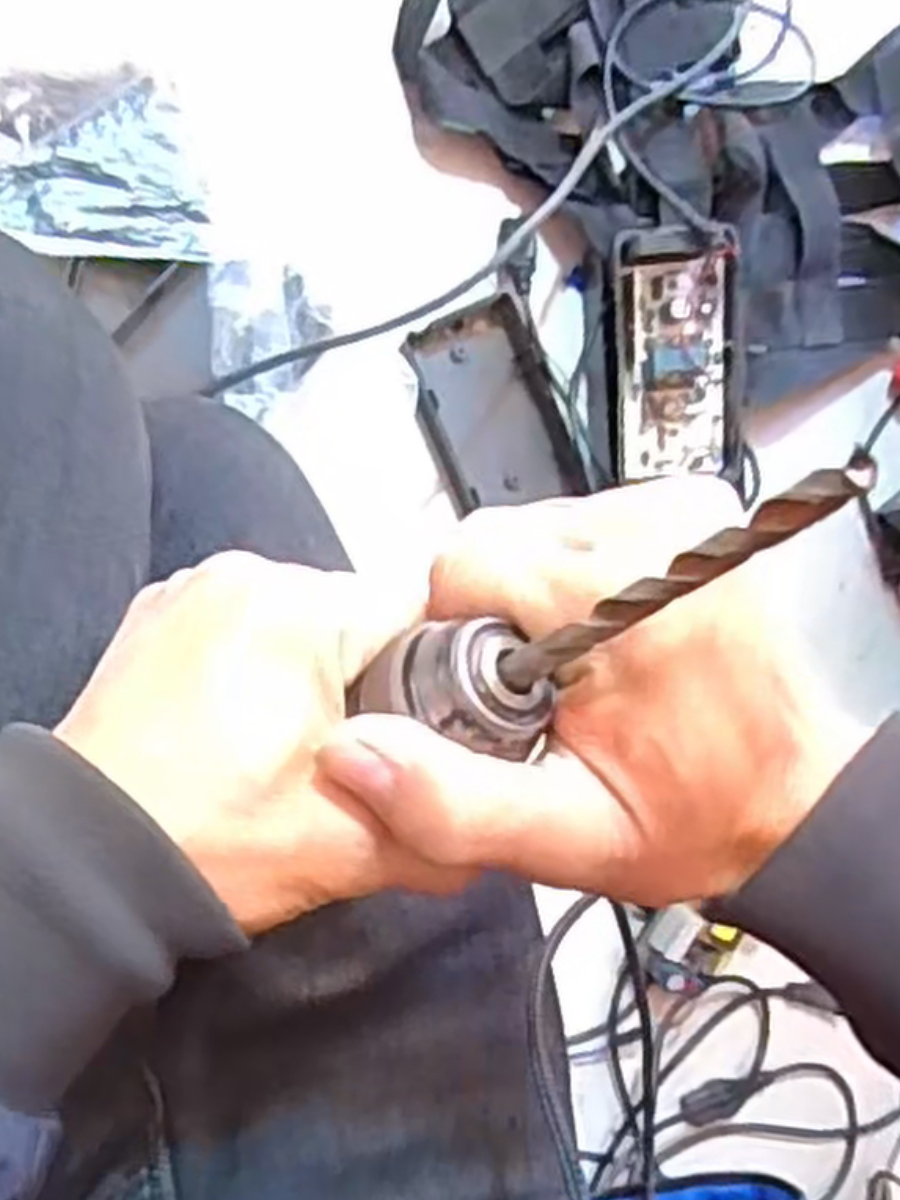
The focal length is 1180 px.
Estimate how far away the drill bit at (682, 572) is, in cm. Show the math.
Edge pixels: (501, 684), (872, 464)
Real size ≈ 8.3 cm
Size in pixels = √((872 − 501)² + (684 − 464)²) = 431 px
Depth = focal length × real size / size in pixels = 1180 × 8.3 / 431 = 22.7 cm
